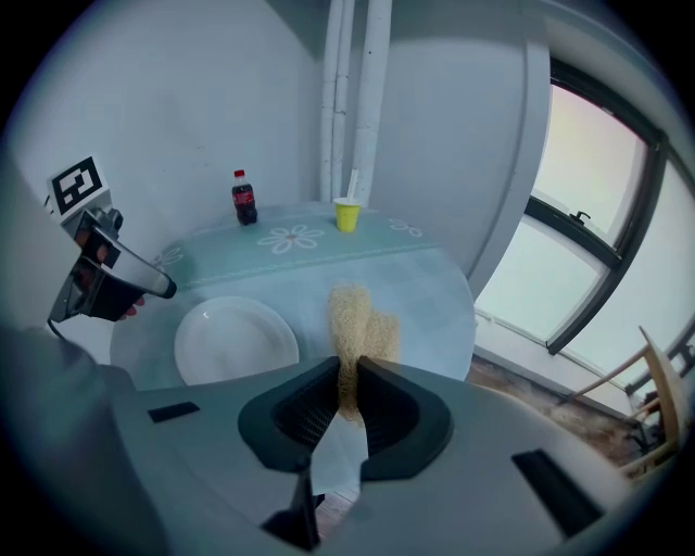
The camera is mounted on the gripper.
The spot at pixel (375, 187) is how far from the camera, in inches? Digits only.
28.6
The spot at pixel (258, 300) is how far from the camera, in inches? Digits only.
8.7
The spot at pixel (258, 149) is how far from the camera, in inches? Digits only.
23.7
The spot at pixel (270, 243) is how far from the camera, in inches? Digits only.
13.8
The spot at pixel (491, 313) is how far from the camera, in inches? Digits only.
37.9
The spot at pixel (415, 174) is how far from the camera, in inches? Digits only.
24.1
